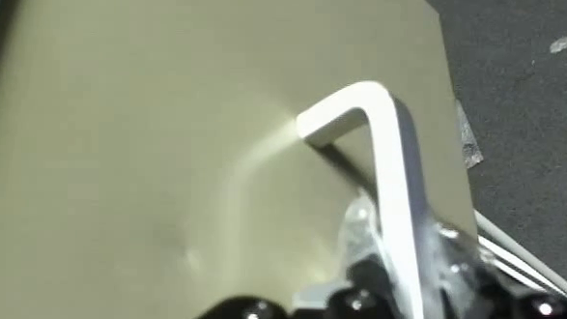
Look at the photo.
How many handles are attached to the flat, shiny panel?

One

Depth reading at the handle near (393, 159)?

16.9 cm

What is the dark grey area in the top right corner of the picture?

The floor

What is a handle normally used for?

It is gripped by hand to pull, open or carry something.

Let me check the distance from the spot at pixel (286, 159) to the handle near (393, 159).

4.1 cm

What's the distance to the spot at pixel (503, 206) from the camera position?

159.5 cm

